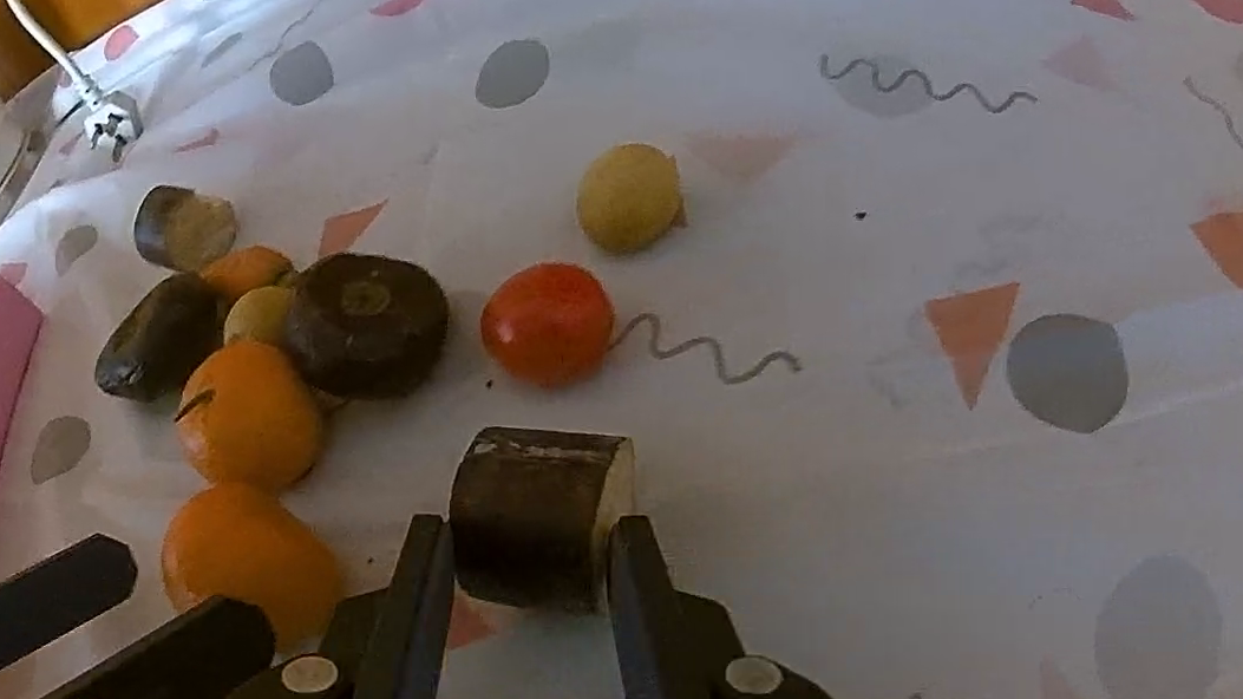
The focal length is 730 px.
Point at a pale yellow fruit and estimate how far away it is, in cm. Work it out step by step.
Pixel: (633, 187)
Opposite edges: (621, 145), (635, 251)
Size in the image = sqrt((635 - 621)**2 + (251 - 145)**2) = 107 px
Physical size ~ 2.7 cm
Depth = focal length * physical size / size in the image = 730 * 2.7 / 107 = 18.4 cm
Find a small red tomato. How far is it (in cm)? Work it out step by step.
Pixel: (547, 325)
Opposite edges: (491, 354), (607, 297)
Size in the image = sqrt((607 - 491)**2 + (354 - 297)**2) = 129 px
Physical size ~ 2.9 cm
Depth = focal length * physical size / size in the image = 730 * 2.9 / 129 = 16.4 cm
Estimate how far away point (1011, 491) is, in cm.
11.8
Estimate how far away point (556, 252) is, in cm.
19.8
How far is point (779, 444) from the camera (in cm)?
14.4
